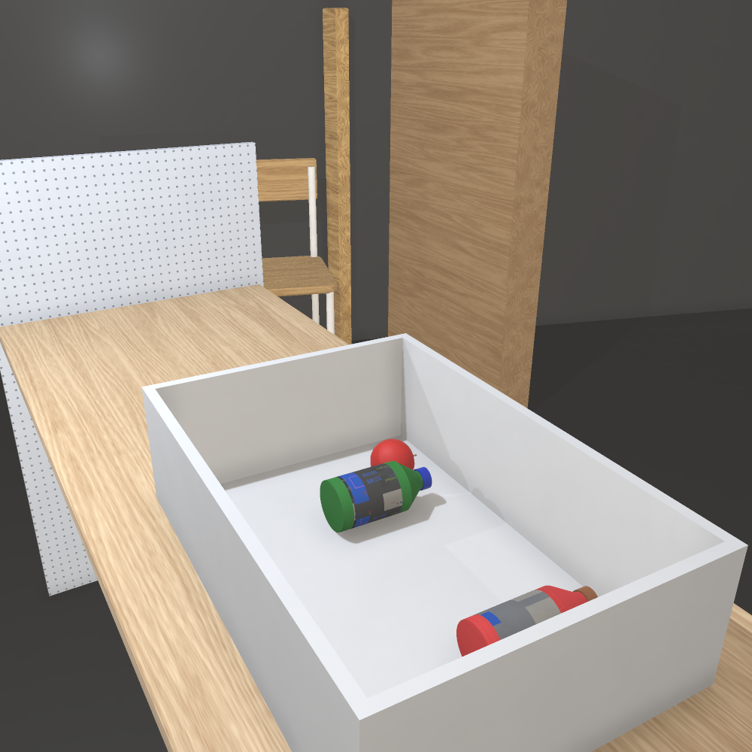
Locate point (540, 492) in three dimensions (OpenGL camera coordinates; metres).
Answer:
(0.200, -0.142, -0.935)

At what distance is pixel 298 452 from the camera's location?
3.746ft

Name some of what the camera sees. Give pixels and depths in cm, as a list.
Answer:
- bottle [371,494]: 97.3 cm

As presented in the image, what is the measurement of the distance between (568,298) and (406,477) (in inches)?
114.23

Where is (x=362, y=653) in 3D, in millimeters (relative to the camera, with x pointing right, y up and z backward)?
(-14, -289, -802)

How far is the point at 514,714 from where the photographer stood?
0.613 metres

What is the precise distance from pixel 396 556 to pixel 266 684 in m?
0.263

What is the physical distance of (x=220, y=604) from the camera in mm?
838

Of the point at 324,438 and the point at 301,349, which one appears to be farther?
the point at 301,349

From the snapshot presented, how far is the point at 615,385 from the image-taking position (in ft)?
10.239

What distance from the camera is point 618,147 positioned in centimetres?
345.6

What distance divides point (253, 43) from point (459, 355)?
4.700 feet

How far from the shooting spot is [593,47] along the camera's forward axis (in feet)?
10.655

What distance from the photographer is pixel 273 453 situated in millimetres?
1120

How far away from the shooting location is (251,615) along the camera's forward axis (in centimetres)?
72.7

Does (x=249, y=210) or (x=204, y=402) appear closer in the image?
(x=204, y=402)

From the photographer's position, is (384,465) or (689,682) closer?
(689,682)

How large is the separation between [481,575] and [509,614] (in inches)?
5.84
